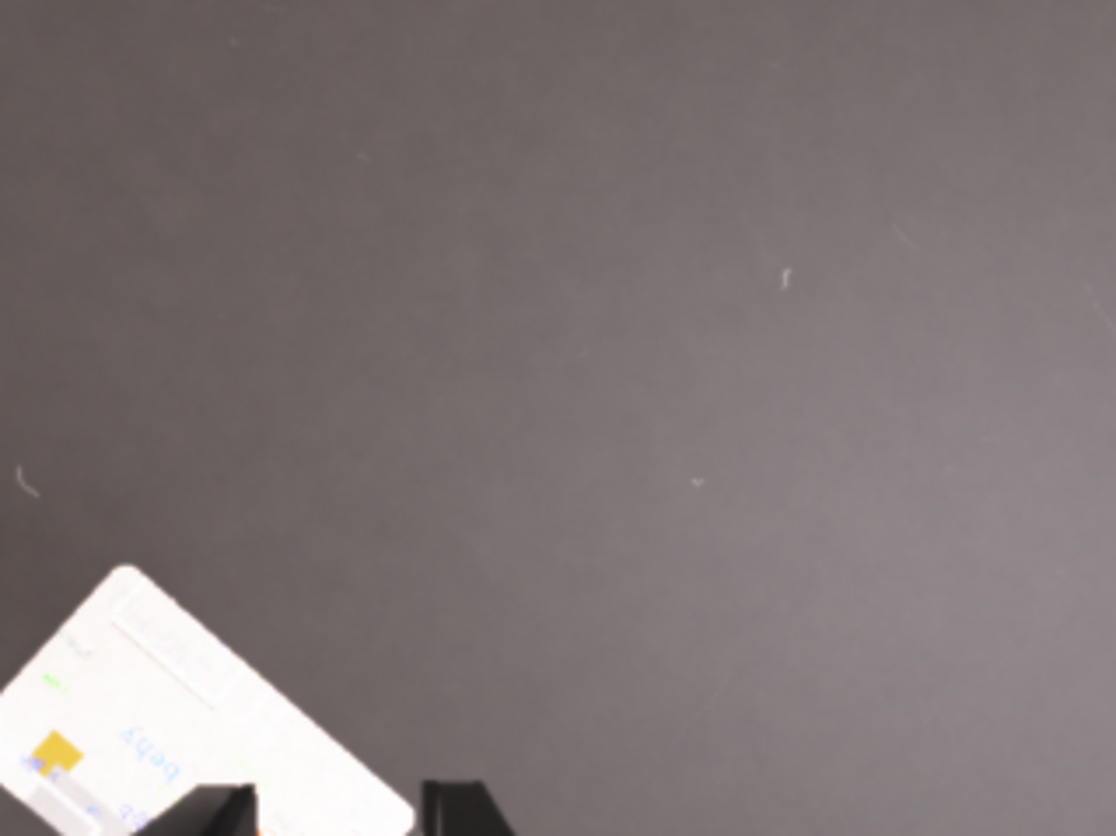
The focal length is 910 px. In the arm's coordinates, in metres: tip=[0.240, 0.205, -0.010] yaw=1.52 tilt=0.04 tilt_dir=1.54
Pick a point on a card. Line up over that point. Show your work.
Card: at (169, 729)
Spot straight below the gripper: (362, 654)
Gap right in the image ≈ -0.042 m
Gap up in the image ≈ -0.015 m
Image right, in the arm's axes = (cos(yaw), sin(yaw)) = (cos(1.52), sin(1.52)) = (0.051, 0.999)
Image up, in the arm's axes = (-sin(yaw), cos(yaw)) = (-0.999, 0.051)
Move = gap right × image right + gap up × image up = -0.042 × (0.051, 0.999) + (-0.015) × (-0.999, 0.051) = (0.013, -0.043) m
New position = tip + move = (0.240, 0.205) + (0.013, -0.043) = (0.253, 0.162) m
Distance to move = √(0.013² + (-0.043)²) = 0.045 m
Lined up to begin with (within 0.02 m)? 0.045 ≥ 0.02, so no
